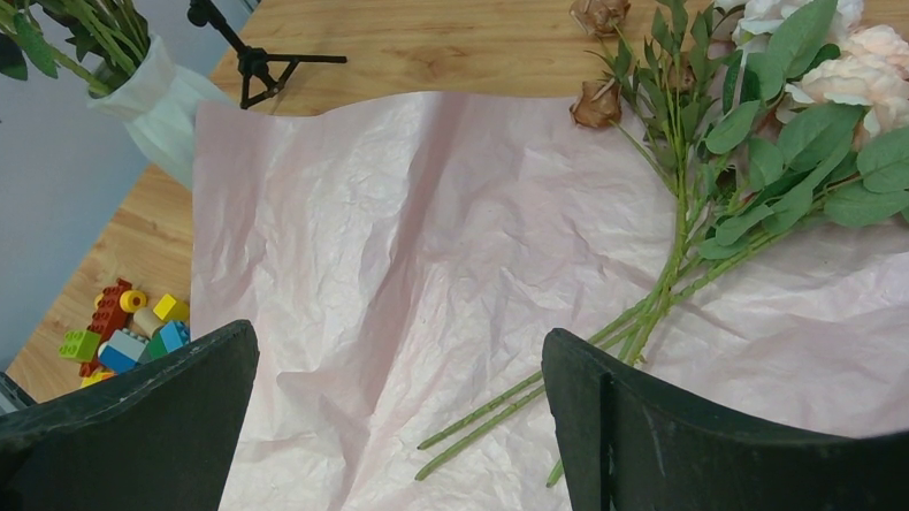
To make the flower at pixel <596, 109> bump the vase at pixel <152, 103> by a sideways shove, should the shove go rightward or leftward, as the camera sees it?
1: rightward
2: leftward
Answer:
2
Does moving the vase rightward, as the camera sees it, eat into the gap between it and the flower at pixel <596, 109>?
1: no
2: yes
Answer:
2
